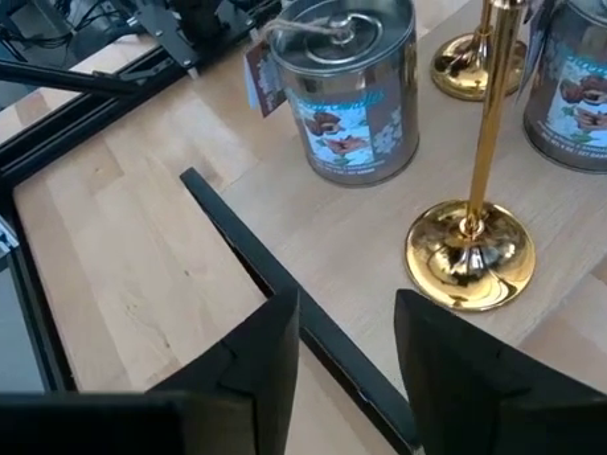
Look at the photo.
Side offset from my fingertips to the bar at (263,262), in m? 0.035 meters to the left
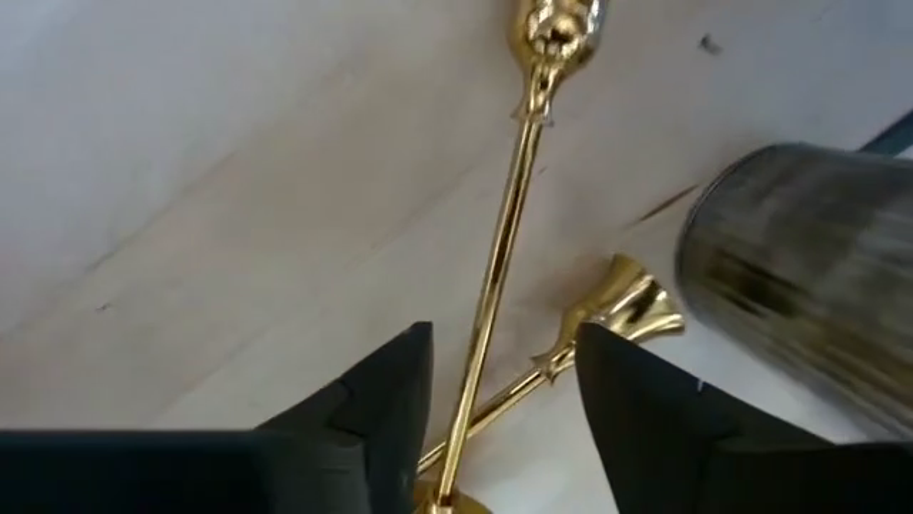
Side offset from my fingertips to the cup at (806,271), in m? 0.085 meters to the right
